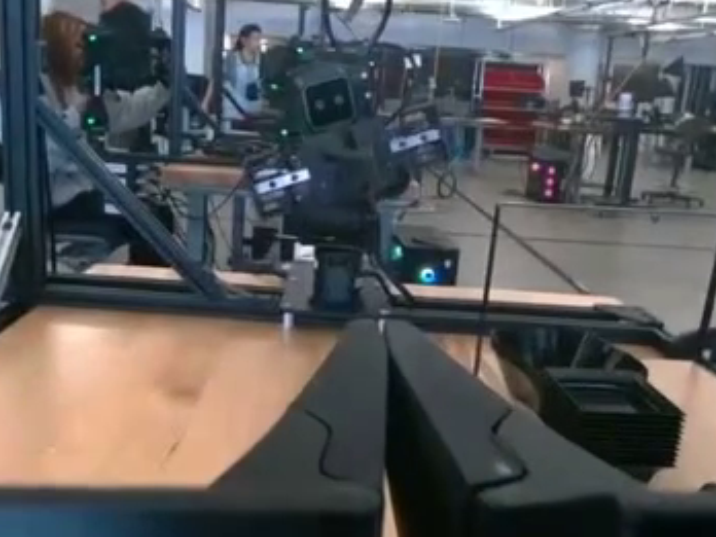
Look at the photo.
Depth ordering question: pixel (500, 348) in front of pixel (457, 389) relative to the camera? Write 1 for yes and 0 for no. 0
Depth ordering question: pixel (702, 93) in front of pixel (692, 449) relative to the camera? Write 1 for yes and 0 for no. 0
Depth ordering question: pixel (437, 525) in front of pixel (445, 17) relative to the camera? Write 1 for yes and 0 for no. 1
How far is pixel (702, 93) away from pixel (457, 389)? Measure in inches. 176.7 in
